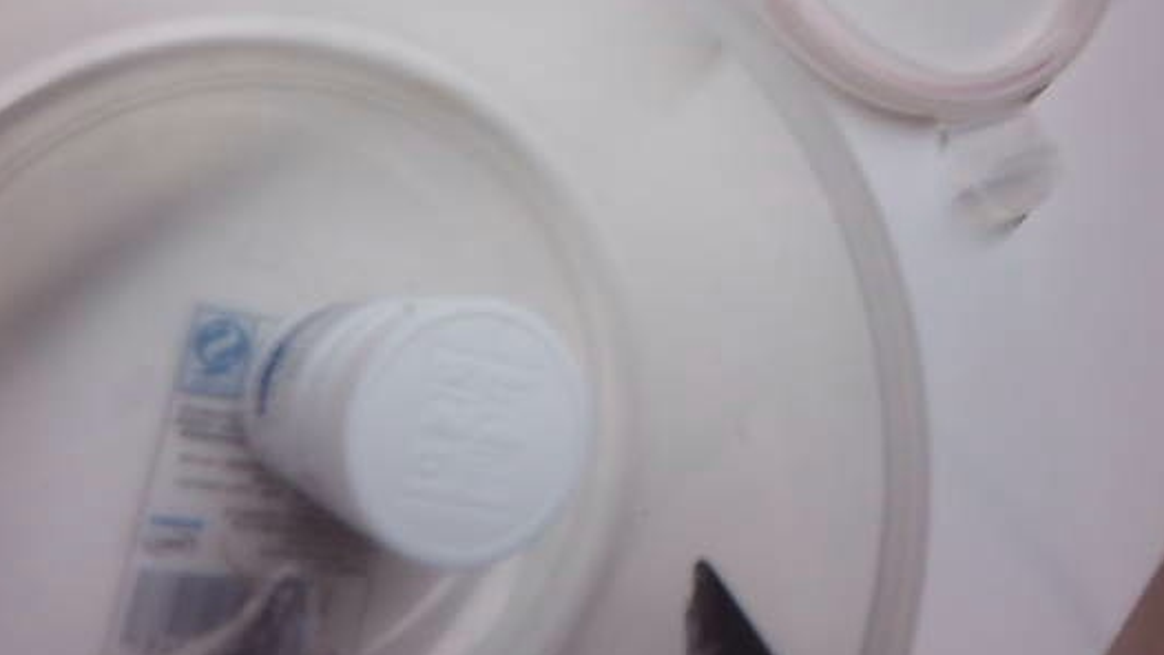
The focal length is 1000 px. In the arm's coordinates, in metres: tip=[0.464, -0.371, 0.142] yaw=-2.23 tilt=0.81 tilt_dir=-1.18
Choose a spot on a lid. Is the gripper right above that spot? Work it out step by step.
Lid: at (253, 74)
Where the gripper would land: (422, 568)
Gap right in the picture ≈ -0.014 m
Gap up in the picture ≈ 0.073 m
Picture right, in the arm's axes = (cos(yaw), sin(yaw)) = (cos(-2.23), sin(-2.23)) = (-0.612, -0.790)
Picture up, in the arm's axes = (-sin(yaw), cos(yaw)) = (0.790, -0.612)
Move = gap right · picture right + gap up · picture up = -0.014 · (-0.612, -0.790) + 0.073 · (0.790, -0.612) = (0.066, -0.034) m
New position = tip + move = (0.464, -0.371) + (0.066, -0.034) = (0.530, -0.405) m
Length of the move = √(0.066² + (-0.034)²) = 0.074 m
Lined up (within 0.02 m)? 0.074 ≥ 0.02, so no
